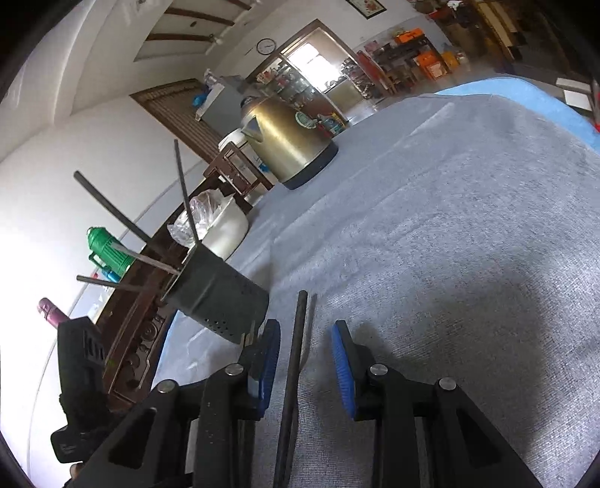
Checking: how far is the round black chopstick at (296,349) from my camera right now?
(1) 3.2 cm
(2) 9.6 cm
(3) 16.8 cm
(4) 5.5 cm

(3) 16.8 cm

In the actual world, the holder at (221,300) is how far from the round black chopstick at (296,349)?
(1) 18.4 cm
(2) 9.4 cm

(2) 9.4 cm

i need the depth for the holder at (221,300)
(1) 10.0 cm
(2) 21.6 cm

(2) 21.6 cm

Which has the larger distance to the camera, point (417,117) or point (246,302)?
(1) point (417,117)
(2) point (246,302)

(1) point (417,117)

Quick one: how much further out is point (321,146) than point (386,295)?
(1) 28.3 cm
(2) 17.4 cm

(1) 28.3 cm

